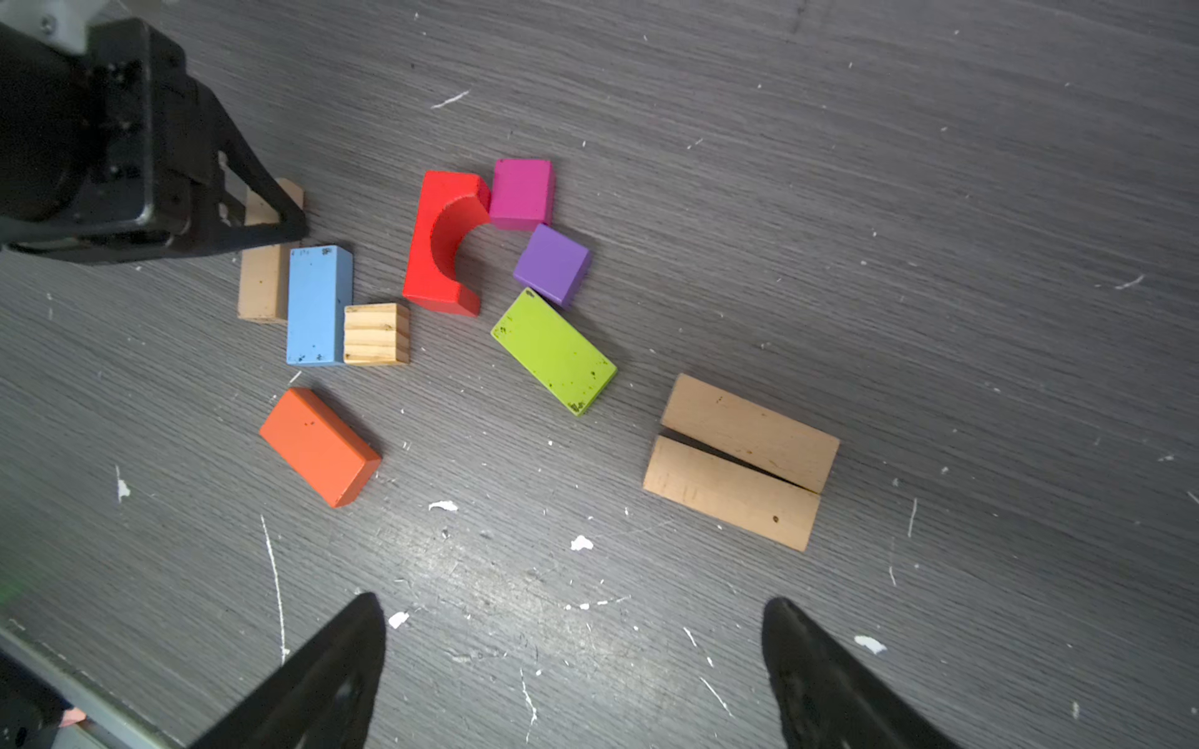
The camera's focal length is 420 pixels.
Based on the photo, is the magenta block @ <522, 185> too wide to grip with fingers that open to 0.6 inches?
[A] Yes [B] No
[A]
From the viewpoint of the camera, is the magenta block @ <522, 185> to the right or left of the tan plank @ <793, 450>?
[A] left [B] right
[A]
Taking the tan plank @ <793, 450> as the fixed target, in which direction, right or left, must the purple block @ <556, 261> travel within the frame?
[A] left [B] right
[B]
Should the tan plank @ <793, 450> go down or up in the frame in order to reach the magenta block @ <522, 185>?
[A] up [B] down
[A]
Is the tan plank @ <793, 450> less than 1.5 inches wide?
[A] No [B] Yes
[B]
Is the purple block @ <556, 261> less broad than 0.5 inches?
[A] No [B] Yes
[A]
